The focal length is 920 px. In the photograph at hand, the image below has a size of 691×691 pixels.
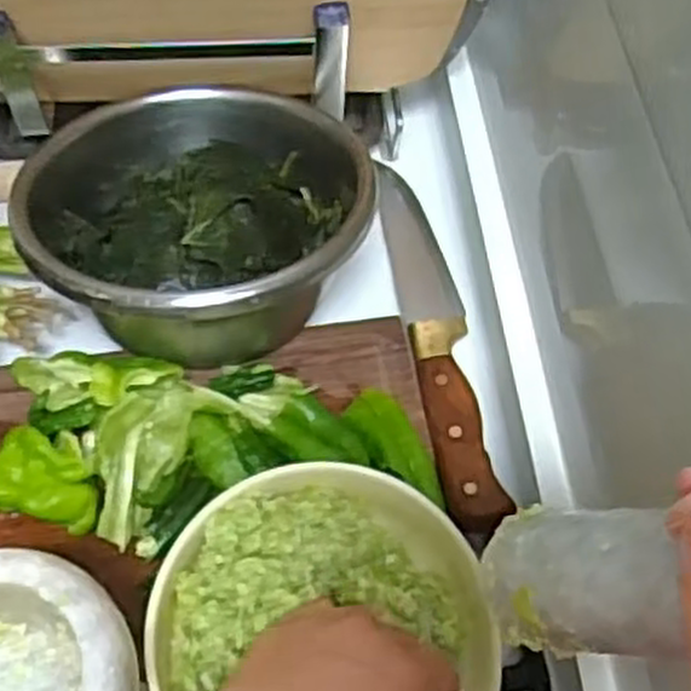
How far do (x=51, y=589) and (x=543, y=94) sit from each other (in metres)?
0.482

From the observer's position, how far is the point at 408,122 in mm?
664

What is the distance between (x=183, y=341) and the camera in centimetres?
49.6

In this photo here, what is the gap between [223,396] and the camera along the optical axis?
1.614 ft

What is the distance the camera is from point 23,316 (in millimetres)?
532

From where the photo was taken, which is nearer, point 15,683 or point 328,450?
point 15,683

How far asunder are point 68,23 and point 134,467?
245mm

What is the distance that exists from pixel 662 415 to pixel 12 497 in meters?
0.358

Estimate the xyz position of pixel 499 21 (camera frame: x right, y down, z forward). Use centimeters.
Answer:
(11.0, -23.3, 65.3)

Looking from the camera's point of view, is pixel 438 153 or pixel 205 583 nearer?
pixel 205 583

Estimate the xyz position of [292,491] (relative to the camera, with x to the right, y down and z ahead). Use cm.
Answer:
(-2.6, 7.1, 45.1)

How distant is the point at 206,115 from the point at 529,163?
0.795 ft

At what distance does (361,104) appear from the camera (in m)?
0.642

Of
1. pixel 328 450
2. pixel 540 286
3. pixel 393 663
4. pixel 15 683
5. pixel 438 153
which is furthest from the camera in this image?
pixel 438 153

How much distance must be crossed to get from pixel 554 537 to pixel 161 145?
40.0cm

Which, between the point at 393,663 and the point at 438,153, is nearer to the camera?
the point at 393,663

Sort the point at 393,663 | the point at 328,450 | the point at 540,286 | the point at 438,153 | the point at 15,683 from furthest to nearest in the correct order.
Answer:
the point at 438,153
the point at 540,286
the point at 328,450
the point at 15,683
the point at 393,663

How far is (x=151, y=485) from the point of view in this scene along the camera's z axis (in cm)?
47.4

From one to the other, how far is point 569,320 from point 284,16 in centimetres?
24.8

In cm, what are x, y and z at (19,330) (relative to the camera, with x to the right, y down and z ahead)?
(-18.6, -0.8, 52.4)

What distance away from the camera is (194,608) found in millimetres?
421

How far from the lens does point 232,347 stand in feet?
1.657

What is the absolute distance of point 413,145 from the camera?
2.128 feet
